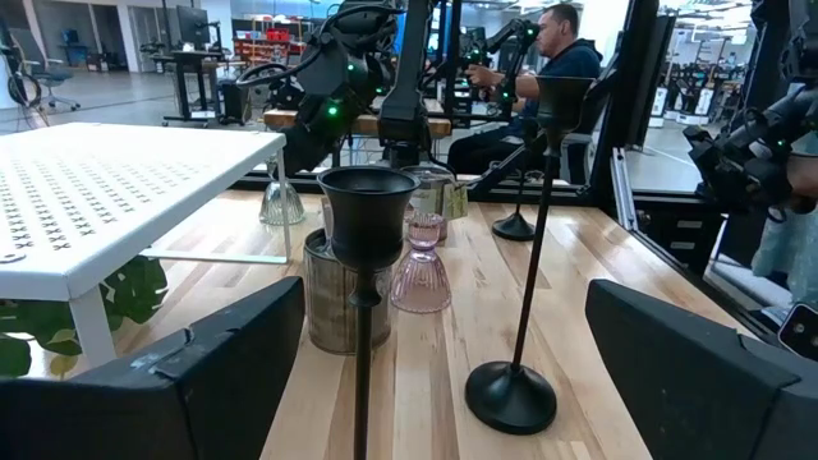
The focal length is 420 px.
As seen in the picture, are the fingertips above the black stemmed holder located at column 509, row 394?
yes
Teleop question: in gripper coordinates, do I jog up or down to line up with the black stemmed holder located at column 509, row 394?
down
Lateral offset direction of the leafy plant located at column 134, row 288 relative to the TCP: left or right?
left
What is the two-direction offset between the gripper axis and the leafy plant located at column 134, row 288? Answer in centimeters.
22.6 cm left, 9.3 cm down
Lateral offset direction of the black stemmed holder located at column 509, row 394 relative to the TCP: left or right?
right
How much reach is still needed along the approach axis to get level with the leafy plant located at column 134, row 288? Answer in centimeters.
~18.8 cm
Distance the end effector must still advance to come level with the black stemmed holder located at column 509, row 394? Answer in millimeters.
~148 mm
